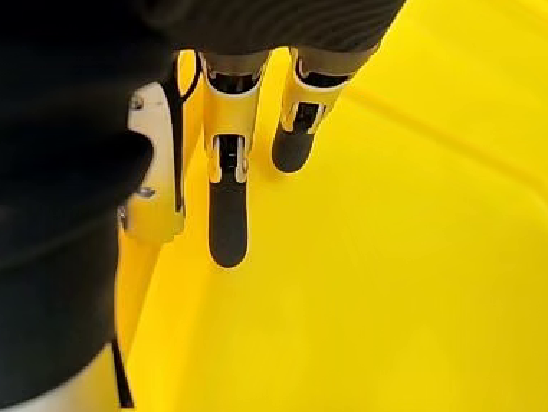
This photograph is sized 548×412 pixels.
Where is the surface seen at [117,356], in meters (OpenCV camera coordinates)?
(-0.027, 0.026, 0.072)

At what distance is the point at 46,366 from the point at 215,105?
87 mm

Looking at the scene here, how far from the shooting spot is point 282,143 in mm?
158

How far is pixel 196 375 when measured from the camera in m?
0.157

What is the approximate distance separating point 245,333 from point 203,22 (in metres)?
0.130

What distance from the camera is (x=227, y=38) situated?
74 mm

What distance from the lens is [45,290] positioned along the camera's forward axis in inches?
2.08

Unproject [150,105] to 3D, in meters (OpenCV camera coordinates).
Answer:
(-0.026, -0.021, 0.089)

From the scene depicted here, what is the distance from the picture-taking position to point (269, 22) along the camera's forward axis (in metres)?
0.073

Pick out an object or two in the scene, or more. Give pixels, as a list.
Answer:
- flat yellow plastic lid [436, 268]

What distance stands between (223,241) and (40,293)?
0.334 feet

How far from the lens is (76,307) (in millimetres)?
58

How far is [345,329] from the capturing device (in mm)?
191

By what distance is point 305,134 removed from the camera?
15.2cm

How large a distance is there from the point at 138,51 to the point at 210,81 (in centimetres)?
6.6
